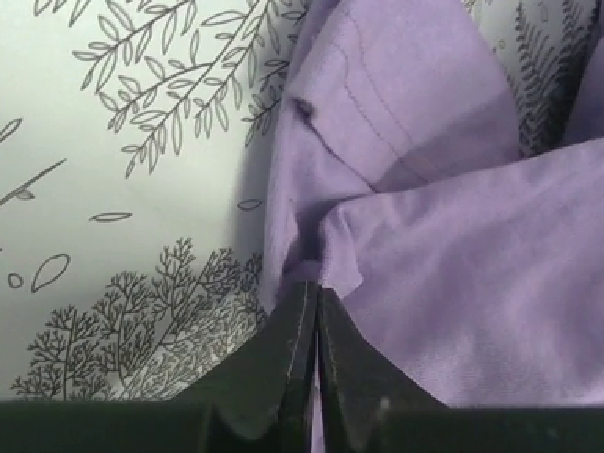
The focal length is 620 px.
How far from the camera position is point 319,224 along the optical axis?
16.1 centimetres

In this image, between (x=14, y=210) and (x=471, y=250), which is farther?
(x=471, y=250)

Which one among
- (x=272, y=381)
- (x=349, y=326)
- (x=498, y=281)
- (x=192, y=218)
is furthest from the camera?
(x=498, y=281)

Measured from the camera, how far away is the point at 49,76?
10.2cm

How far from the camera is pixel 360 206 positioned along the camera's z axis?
0.168 metres

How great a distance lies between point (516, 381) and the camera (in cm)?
17.8

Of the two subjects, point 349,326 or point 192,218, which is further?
point 192,218

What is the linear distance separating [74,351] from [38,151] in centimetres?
4.3

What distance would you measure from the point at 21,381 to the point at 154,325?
0.098 ft

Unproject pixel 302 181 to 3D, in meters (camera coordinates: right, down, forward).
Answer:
(0.000, -0.011, 0.153)

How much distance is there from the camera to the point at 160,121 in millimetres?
120

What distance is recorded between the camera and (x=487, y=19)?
0.197 metres

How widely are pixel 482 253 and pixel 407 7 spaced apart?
7.7 cm

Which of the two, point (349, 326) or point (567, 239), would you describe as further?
point (567, 239)

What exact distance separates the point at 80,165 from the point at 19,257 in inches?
0.76

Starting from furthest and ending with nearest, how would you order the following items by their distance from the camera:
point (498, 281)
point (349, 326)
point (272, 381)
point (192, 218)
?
point (498, 281), point (192, 218), point (349, 326), point (272, 381)

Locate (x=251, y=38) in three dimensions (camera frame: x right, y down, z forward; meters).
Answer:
(-0.011, -0.040, 0.129)

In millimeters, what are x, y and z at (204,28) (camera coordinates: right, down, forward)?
(-19, -39, 120)

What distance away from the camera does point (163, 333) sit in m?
0.142

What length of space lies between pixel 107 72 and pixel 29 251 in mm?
35

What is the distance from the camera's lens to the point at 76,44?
0.337 ft

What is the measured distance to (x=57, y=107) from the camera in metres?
0.104
